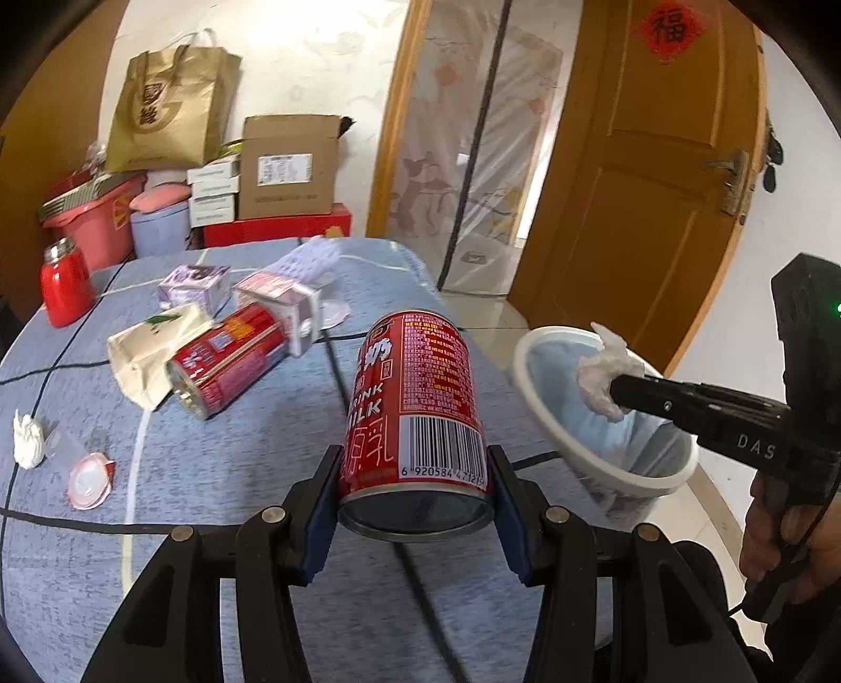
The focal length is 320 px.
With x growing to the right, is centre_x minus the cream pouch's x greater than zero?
yes
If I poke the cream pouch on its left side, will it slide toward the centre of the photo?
yes
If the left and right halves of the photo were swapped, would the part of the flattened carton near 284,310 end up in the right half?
yes
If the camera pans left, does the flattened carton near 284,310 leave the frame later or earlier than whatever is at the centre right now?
later
